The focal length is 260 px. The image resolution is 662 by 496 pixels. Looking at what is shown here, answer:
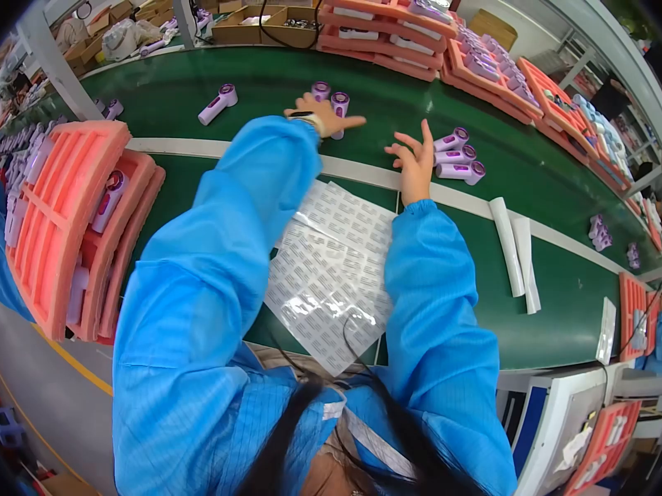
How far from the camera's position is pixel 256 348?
45.6cm

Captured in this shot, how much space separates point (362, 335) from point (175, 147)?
49.9cm

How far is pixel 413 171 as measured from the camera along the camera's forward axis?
1.197 ft

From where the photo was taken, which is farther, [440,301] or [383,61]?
[383,61]

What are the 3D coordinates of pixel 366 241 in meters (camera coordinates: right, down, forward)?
(0.056, -0.011, 0.398)

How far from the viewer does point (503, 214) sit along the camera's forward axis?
41.5cm

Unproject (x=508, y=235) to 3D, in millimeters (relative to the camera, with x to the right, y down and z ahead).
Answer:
(342, -26, 406)

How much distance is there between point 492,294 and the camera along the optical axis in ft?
1.32

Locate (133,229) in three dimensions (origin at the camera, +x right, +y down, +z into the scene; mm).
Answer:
(-333, -33, 333)

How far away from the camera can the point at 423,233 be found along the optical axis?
13.19 inches

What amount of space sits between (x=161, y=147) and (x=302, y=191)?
0.35 m

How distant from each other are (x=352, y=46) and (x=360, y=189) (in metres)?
0.42

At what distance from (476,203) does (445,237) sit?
0.17 m

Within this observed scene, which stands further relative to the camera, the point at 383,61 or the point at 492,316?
the point at 383,61

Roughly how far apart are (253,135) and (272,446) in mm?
349

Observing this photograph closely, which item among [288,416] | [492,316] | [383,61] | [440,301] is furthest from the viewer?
[383,61]

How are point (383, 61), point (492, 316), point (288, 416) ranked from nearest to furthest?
point (288, 416), point (492, 316), point (383, 61)

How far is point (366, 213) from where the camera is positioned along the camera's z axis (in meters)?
0.41

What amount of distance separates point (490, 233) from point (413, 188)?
20.8 centimetres

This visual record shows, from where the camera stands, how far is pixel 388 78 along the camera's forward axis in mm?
563

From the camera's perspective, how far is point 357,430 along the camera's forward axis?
0.656ft

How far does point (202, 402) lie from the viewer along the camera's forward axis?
0.14 m

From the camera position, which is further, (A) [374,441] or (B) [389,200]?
(B) [389,200]
